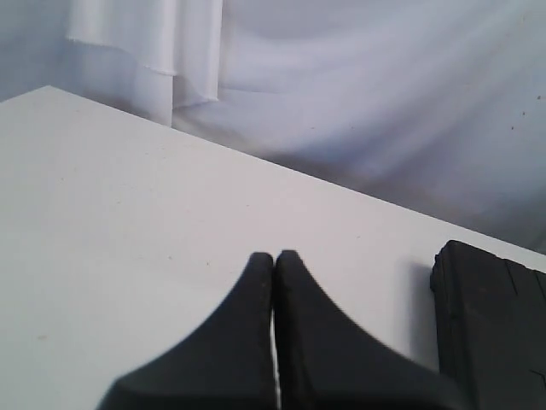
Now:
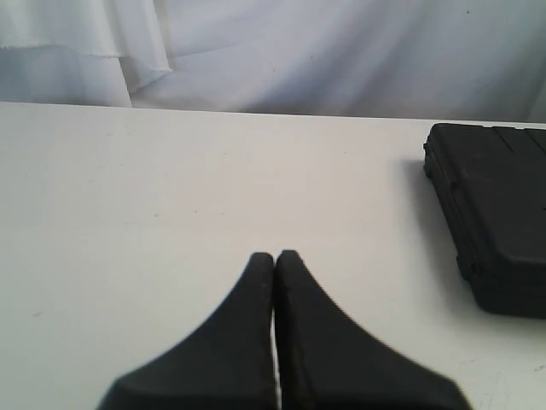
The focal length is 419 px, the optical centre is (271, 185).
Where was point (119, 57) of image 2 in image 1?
[174, 76]
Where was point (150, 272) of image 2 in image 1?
[150, 317]
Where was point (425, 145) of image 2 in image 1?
[436, 256]
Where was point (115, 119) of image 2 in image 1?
[154, 137]
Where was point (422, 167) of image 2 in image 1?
[429, 276]
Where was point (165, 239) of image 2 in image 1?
[172, 285]
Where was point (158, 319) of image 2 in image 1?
hidden
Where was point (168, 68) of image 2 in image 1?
[215, 98]
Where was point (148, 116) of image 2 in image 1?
[185, 143]
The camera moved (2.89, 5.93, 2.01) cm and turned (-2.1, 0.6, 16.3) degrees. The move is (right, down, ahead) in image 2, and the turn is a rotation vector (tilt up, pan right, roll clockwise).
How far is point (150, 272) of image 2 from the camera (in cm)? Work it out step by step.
Match in image 1: (150, 317)
Lens distortion: small
Corrected for the turn = (150, 317) rotated by (2.1, -0.6, -16.3) degrees = (186, 330)
Disparity in y = 330 - 272 = 58 px
Pixels from centre = 330 - 185 = 145 px
Depth = (focal length * move down - pixels from centre * move ahead) / disparity = (419 * 5.93 - 145 * 2.01) / 58 = (2484.67 - 291.45) / 58 = 2193.22 / 58 = 37.8 cm
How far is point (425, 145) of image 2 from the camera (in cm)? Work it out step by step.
Match in image 1: (436, 256)
Lens distortion: small
Corrected for the turn = (436, 256) rotated by (2.1, -0.6, -16.3) degrees = (441, 192)
Disparity in y = 192 - 145 = 47 px
Pixels from centre = 192 - 185 = 7 px
Depth = (focal length * move down - pixels from centre * move ahead) / disparity = (419 * 5.93 - 7 * 2.01) / 47 = (2484.67 - 14.07) / 47 = 2470.6 / 47 = 52.6 cm
